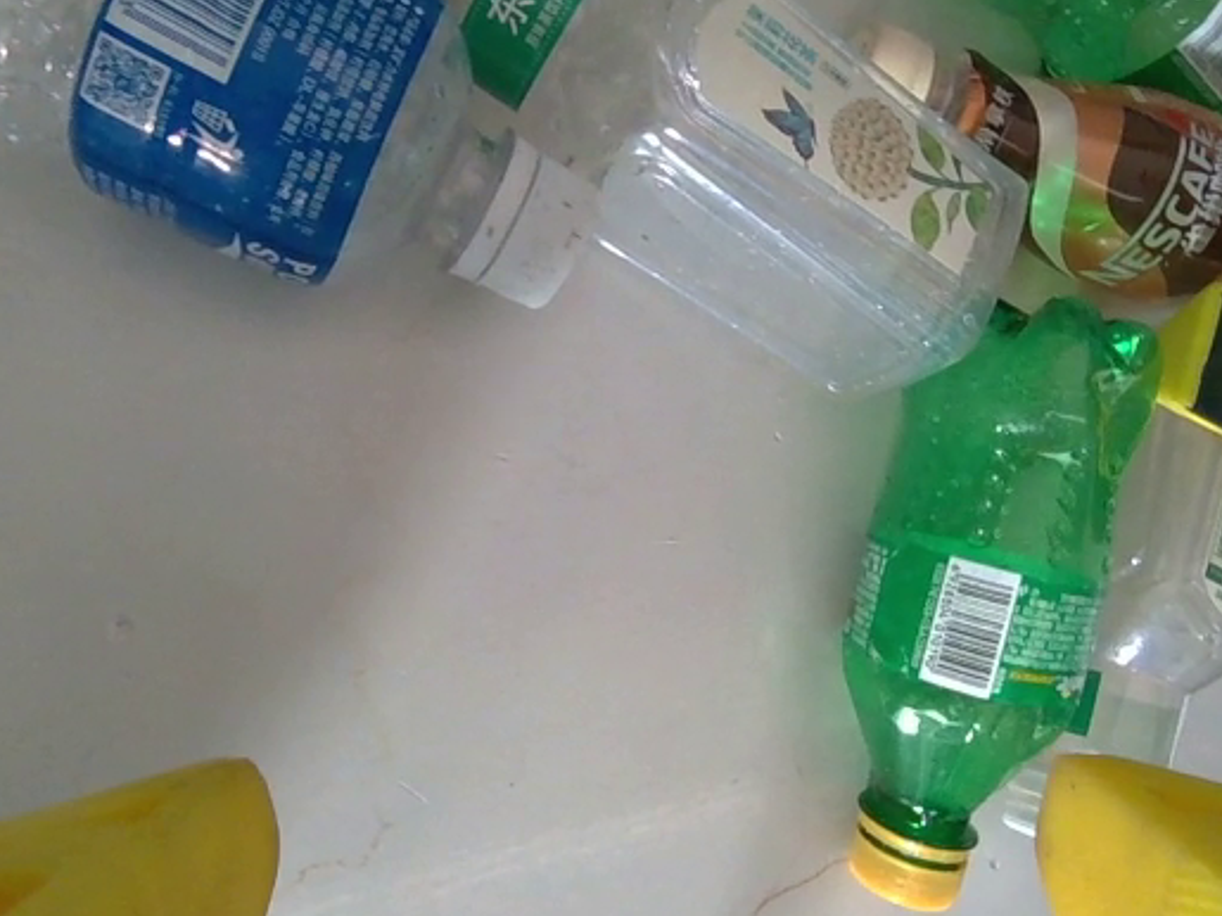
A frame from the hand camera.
To push the green bottle at pixel (x=966, y=639) off the farther of the photo's left and right edges, which side of it do I poke, right or left? Format: JSON Answer: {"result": "right"}
If a pan meant to centre the green bottle at pixel (x=966, y=639) went the wrong way, which edge of the view would the green bottle at pixel (x=966, y=639) drift toward, left or right? Format: JSON Answer: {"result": "right"}
